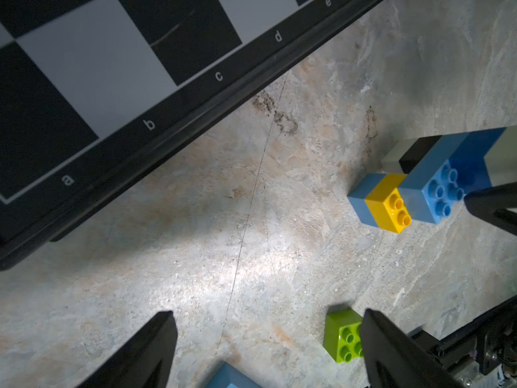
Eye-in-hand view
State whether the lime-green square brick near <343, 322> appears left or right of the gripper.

right

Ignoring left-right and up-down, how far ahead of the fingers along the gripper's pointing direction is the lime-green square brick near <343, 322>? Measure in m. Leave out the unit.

0.062

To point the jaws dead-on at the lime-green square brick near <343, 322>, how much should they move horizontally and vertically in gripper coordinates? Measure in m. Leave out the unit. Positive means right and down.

(0.067, 0.090)

